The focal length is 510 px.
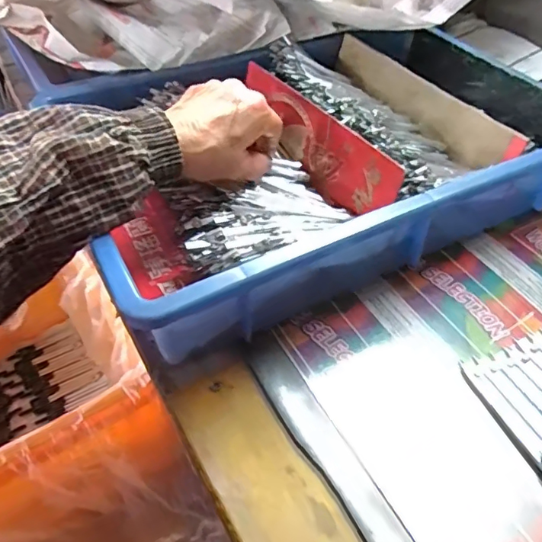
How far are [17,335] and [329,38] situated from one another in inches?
23.25

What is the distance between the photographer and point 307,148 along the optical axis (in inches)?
17.74

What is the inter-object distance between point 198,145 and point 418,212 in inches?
6.24

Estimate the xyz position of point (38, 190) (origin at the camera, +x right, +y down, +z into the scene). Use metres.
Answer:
(-0.130, -0.046, 0.294)

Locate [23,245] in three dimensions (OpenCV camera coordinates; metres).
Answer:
(-0.146, -0.015, 0.310)

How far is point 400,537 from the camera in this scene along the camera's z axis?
272 millimetres

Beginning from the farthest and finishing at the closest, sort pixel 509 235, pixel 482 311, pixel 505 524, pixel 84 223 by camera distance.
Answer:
pixel 509 235 > pixel 482 311 > pixel 84 223 > pixel 505 524

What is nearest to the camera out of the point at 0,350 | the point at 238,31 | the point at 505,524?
the point at 505,524

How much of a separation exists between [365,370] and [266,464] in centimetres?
9.2

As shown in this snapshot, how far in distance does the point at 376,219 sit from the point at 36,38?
1.223 ft

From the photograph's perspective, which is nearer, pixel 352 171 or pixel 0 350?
pixel 352 171

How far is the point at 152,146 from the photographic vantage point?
33.0 centimetres

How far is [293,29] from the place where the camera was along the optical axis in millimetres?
526

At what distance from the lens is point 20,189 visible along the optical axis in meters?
0.29

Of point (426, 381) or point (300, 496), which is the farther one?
point (426, 381)

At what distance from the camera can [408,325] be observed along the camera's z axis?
0.37 meters

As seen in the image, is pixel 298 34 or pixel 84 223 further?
pixel 298 34

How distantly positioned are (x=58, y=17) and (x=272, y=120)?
289mm

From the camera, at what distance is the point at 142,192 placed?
0.33m

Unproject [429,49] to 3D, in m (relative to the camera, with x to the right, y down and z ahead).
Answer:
(0.183, -0.256, 0.578)

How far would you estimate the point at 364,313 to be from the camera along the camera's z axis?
0.38 metres

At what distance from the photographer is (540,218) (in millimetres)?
452

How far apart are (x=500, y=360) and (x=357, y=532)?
15.6 cm
